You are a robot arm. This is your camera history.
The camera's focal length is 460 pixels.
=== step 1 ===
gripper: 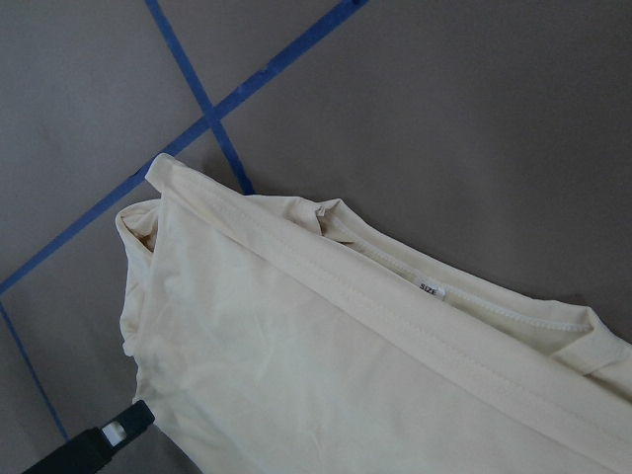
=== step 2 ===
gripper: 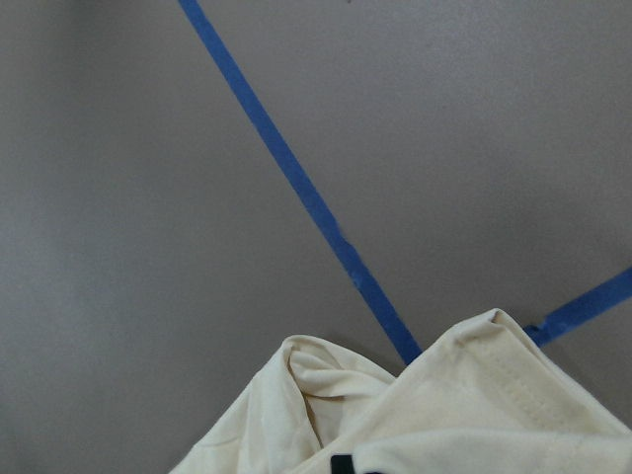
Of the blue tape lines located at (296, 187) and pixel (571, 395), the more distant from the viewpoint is the blue tape lines located at (296, 187).
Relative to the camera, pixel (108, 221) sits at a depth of 11.1 inches.
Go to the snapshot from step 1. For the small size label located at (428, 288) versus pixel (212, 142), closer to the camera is the small size label located at (428, 288).
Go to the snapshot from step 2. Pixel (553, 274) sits 7.6 inches from the camera.
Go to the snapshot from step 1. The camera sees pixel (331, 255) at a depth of 11.4 inches.
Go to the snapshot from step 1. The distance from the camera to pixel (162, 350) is 14.5 inches.
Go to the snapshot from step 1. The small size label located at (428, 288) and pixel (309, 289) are 3.2 inches apart.
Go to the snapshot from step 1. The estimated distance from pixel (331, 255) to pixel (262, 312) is 2.9 inches.
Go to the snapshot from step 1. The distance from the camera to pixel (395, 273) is 11.0 inches.
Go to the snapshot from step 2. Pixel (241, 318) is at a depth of 9.6 inches.
